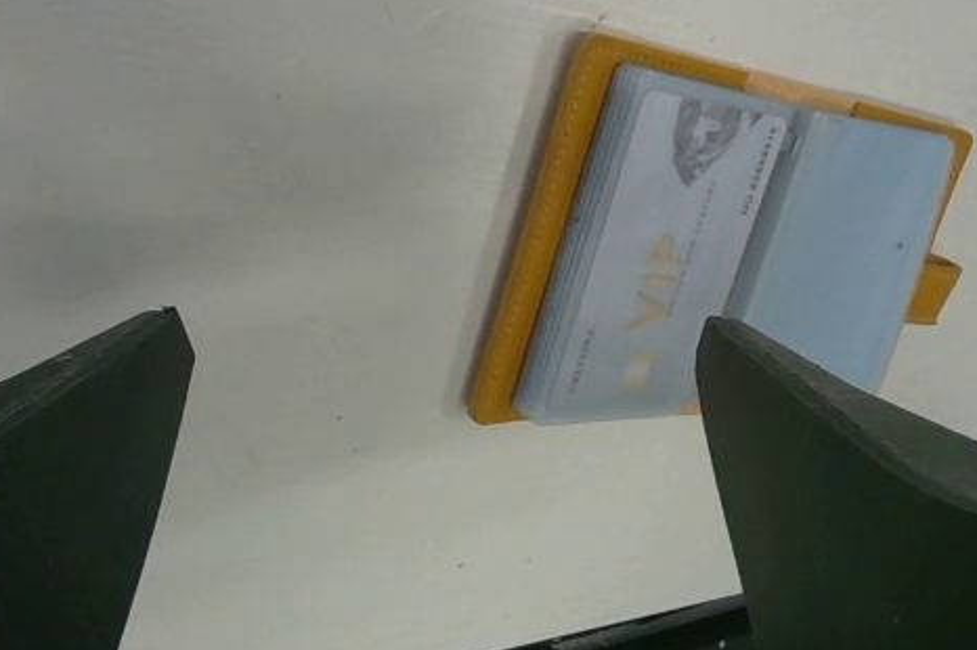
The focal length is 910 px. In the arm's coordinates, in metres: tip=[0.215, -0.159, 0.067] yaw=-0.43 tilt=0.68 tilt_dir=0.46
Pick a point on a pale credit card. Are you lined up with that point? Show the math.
Pale credit card: at (705, 145)
Where the gripper would land if lowered vertically: (326, 211)
Error right in the picture: about 0.095 m
Error up in the picture: about 0.006 m
Picture right, in the arm's axes = (cos(yaw), sin(yaw)) = (cos(-0.43), sin(-0.43)) = (0.909, -0.417)
Picture up, in the arm's axes = (-sin(yaw), cos(yaw)) = (0.417, 0.909)
Move = error right * picture right + error up * picture up = 0.095 * (0.909, -0.417) + 0.006 * (0.417, 0.909) = (0.089, -0.034) m
Target = tip + move = (0.215, -0.159) + (0.089, -0.034) = (0.304, -0.193) m
Distance to move = sqrt(0.089^2 + (-0.034)^2) = 0.095 m
Lined up (within 0.02 m)? 0.095 >= 0.02, so no
